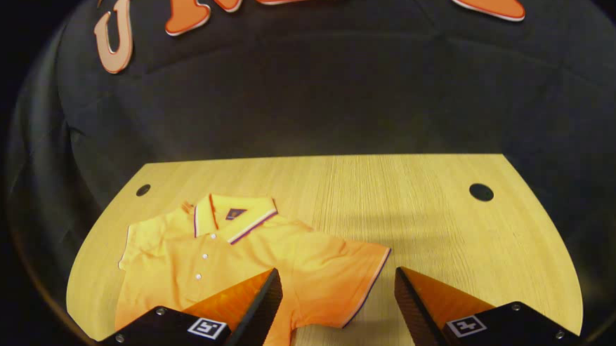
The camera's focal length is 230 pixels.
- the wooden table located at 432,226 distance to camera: 29.3cm
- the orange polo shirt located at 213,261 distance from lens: 30.0cm
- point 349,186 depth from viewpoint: 41.3cm
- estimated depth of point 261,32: 30.6cm
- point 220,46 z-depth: 33.3cm
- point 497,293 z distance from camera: 16.6cm
